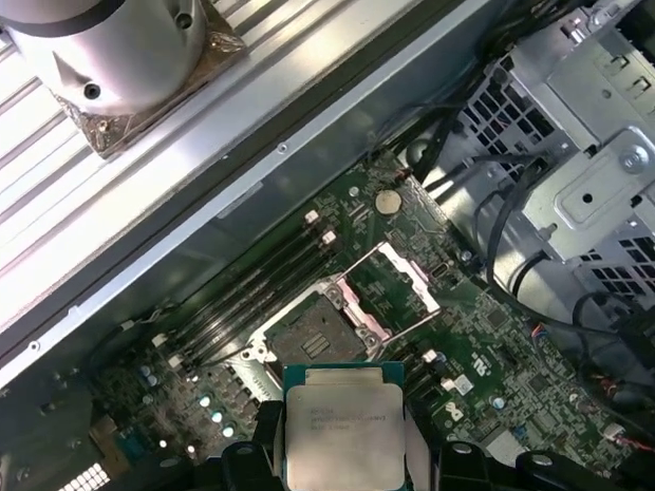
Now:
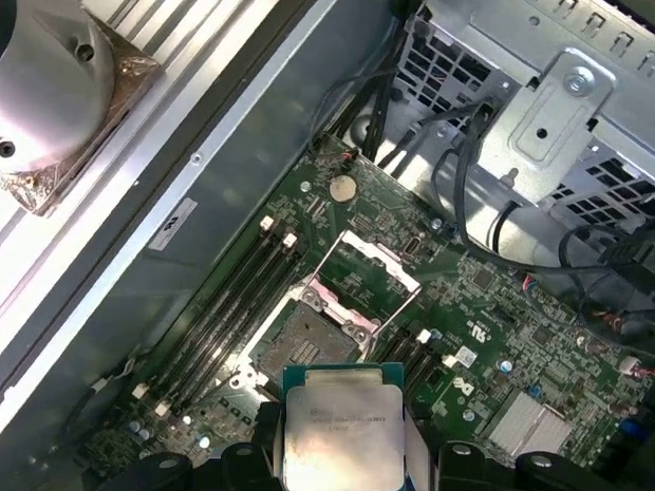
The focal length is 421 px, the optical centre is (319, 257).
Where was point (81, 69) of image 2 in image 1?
[178, 35]
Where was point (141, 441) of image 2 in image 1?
[147, 386]
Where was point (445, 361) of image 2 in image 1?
[443, 384]
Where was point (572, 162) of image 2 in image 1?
[608, 231]
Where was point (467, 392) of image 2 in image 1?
[456, 417]
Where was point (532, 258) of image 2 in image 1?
[547, 309]
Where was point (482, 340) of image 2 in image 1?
[481, 373]
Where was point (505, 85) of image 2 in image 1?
[564, 145]
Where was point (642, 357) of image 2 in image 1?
[628, 427]
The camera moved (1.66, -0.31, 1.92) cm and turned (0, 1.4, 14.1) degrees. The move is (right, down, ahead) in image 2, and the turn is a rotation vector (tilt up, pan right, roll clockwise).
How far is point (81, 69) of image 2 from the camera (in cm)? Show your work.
Match in image 1: (178, 35)
Lens distortion: small
Without the rotation = (178, 35) rotated by (0, -1.4, -14.1) degrees = (116, 75)
Shift in x = 116 - 81 = 35 px
Pixels from centre = 116 - 319 = -203 px
Depth = (focal length * move right - pixels from centre * move ahead) / shift = (421 * 1.66 - (-203) * 1.92) / 35 = (698.86 - (-389.76)) / 35 = 1088.62 / 35 = 31.1 cm
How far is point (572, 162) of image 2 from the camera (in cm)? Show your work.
Match in image 1: (608, 231)
Lens distortion: small
Without the rotation = (608, 231) rotated by (0, -1.4, -14.1) degrees = (579, 164)
Shift in x = 579 - 572 = 7 px, too small to triangulate
Depth by eye: about 23.0 cm
